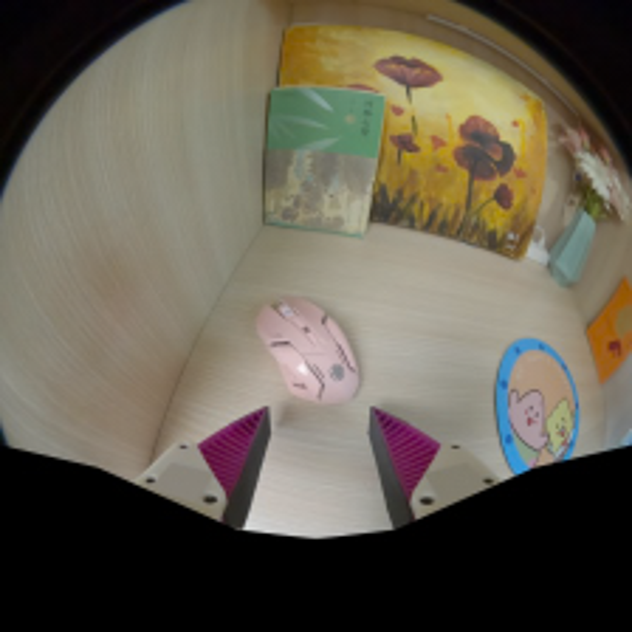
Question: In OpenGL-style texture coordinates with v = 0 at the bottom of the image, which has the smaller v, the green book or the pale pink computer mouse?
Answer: the pale pink computer mouse

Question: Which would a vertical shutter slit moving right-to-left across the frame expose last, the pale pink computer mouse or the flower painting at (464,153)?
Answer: the pale pink computer mouse

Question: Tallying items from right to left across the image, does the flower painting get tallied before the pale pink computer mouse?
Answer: yes

